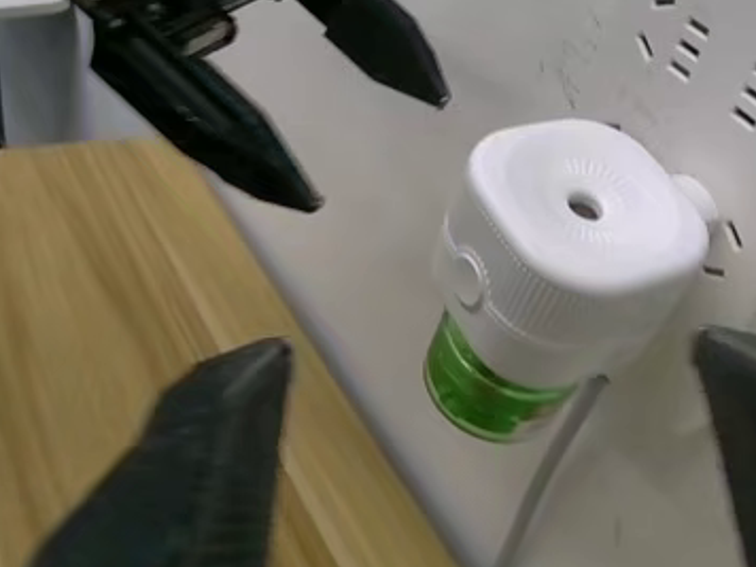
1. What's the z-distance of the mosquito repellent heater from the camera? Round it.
about 19 centimeters
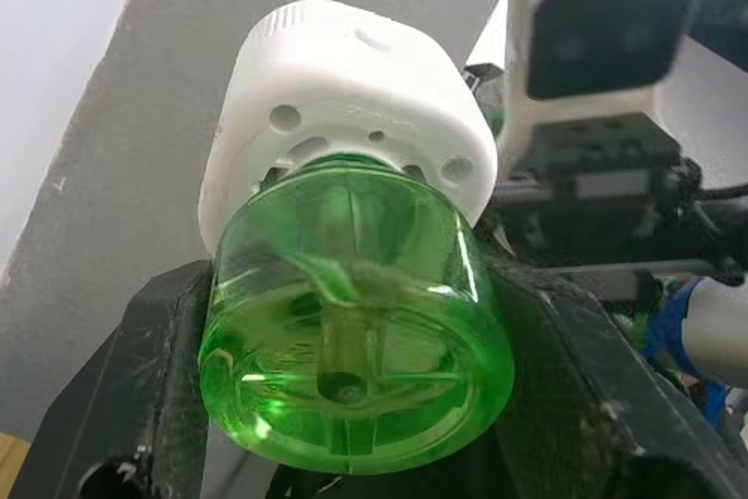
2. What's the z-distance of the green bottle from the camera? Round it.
about 8 centimeters
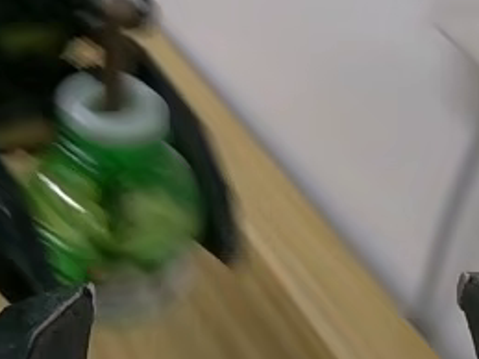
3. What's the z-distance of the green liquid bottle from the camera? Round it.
about 16 centimeters
